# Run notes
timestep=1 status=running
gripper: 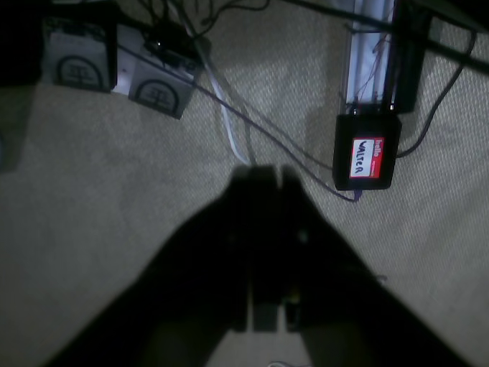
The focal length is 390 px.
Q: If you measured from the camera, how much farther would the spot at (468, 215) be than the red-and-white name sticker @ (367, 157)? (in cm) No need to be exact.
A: 16 centimeters
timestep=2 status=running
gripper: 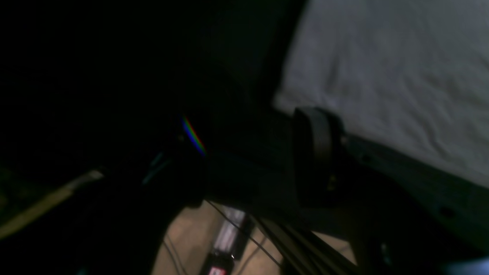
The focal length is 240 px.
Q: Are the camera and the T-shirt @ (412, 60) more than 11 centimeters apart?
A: yes
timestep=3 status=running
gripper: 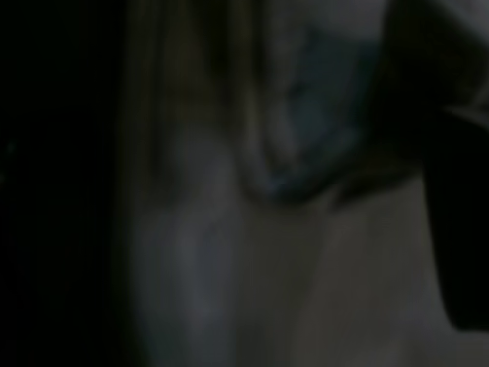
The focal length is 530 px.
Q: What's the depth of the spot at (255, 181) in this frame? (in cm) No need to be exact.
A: 14 centimeters
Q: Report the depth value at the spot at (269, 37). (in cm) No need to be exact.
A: 13 centimeters
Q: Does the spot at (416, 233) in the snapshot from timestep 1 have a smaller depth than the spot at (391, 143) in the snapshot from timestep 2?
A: no
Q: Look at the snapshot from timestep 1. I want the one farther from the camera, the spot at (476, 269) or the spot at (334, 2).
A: the spot at (476, 269)
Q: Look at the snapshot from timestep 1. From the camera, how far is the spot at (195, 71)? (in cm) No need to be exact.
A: 58 centimeters
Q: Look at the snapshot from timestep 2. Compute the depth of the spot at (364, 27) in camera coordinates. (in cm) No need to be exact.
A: 15 centimeters
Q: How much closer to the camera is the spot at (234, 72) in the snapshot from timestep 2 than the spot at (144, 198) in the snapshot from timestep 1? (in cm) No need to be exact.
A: 56 centimeters
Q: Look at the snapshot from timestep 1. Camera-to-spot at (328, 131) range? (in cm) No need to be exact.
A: 62 centimeters
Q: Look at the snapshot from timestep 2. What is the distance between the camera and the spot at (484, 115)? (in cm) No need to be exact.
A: 18 centimeters
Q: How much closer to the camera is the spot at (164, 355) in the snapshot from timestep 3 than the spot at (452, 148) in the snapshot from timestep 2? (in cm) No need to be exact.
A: 3 centimeters
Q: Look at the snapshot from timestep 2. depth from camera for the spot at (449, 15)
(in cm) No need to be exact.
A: 17 centimeters
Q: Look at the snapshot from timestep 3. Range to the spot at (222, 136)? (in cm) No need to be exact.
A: 14 centimeters
